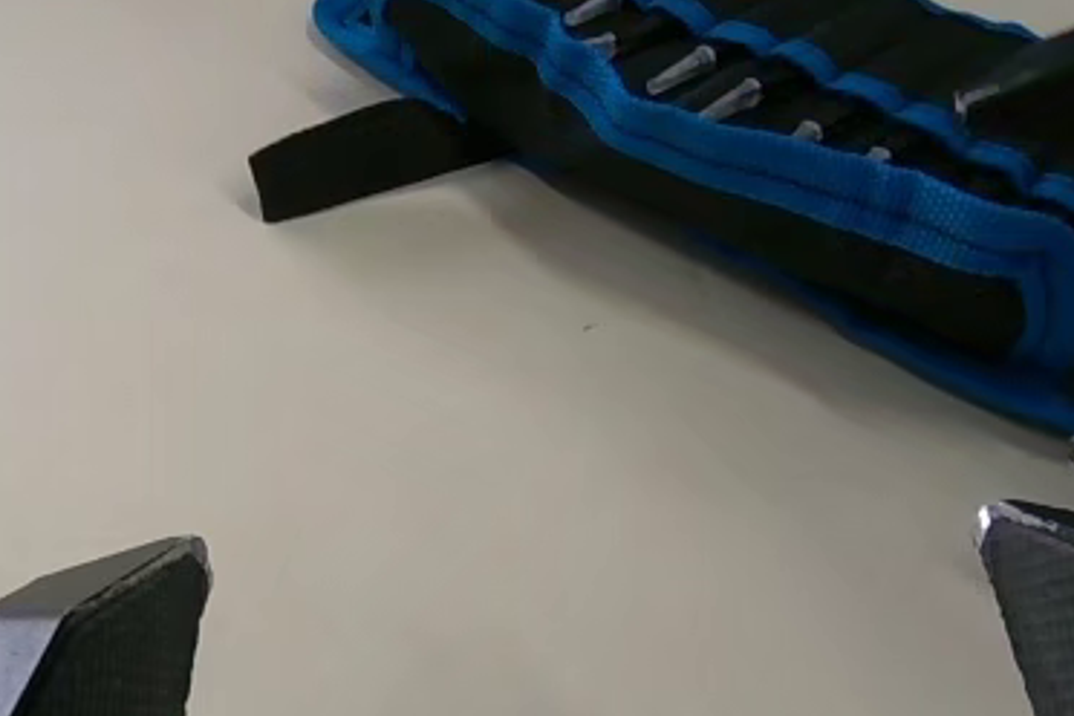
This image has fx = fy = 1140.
The camera is separated from the short black strap near (396, 142) by twenty-three centimetres.
